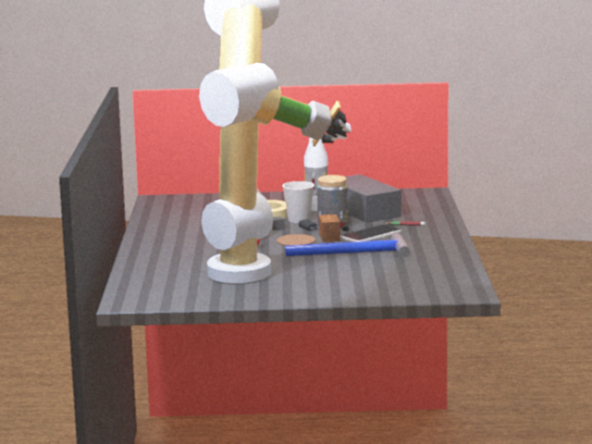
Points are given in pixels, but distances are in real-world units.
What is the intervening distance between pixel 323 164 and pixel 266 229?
1.842ft

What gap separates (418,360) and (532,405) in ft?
1.203

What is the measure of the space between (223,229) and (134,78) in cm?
310.2

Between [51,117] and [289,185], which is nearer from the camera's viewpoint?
[289,185]

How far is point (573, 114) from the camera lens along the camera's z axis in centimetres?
593.2

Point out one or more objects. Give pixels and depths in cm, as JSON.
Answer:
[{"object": "hammer", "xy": [351, 247], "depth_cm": 353.8}, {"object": "cup", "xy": [298, 200], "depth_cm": 379.4}]

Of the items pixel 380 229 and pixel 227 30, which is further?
pixel 380 229

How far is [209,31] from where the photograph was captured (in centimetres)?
619.3

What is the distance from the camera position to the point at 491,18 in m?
5.909

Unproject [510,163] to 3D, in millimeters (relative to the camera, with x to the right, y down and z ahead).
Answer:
(851, -233, 6043)

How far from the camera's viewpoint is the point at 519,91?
5.958 meters

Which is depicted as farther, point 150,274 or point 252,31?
point 150,274

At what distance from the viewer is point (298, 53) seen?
6.128m

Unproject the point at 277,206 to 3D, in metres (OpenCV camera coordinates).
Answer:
(-0.047, -0.039, 3.921)

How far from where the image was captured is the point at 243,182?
3306 mm

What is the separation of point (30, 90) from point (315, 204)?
2.834 m

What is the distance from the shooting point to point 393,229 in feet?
12.162

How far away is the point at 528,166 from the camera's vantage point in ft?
19.782
